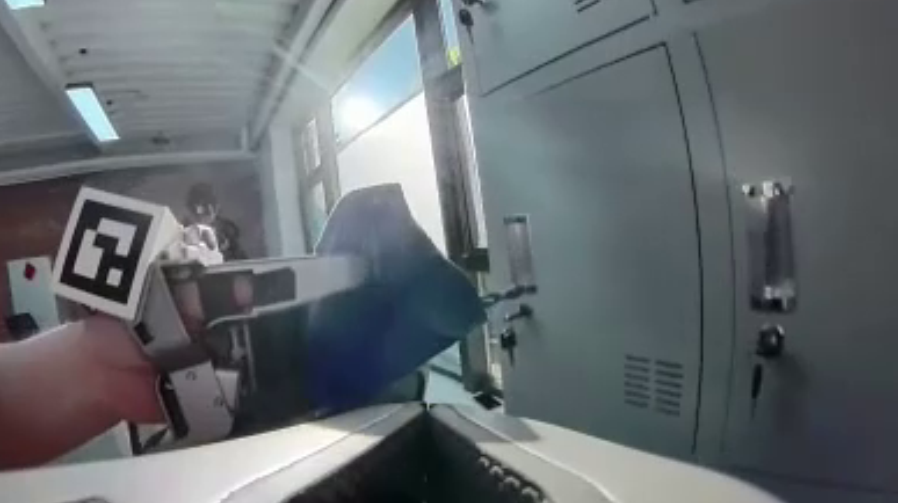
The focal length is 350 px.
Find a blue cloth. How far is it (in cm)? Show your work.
Position in the image: (416, 307)
Opposite edges: (307, 338), (433, 244)
Apparent span = sqrt((433 - 307)^2 + (338 - 244)^2) = 157 px
Actual span ≈ 10.8 cm
Depth = focal length * actual span / apparent span = 350 * 10.8 / 157 = 24.1 cm
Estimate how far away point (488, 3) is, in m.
0.45
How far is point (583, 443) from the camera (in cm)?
8.0
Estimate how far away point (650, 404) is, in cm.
33.3
